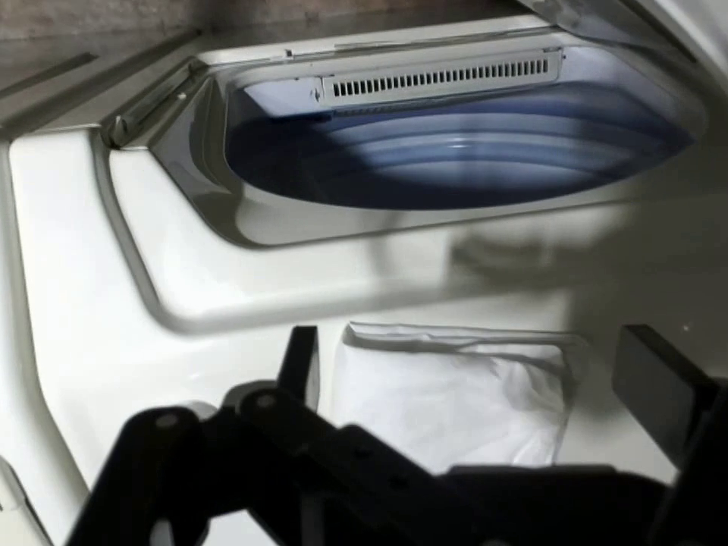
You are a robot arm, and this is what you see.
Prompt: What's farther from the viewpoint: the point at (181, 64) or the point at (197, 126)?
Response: point at (181, 64)

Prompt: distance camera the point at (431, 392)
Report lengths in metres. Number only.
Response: 0.371

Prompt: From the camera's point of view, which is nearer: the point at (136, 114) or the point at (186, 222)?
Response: point at (186, 222)

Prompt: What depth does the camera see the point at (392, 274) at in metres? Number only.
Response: 0.392

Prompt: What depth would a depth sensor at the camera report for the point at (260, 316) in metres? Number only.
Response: 0.385

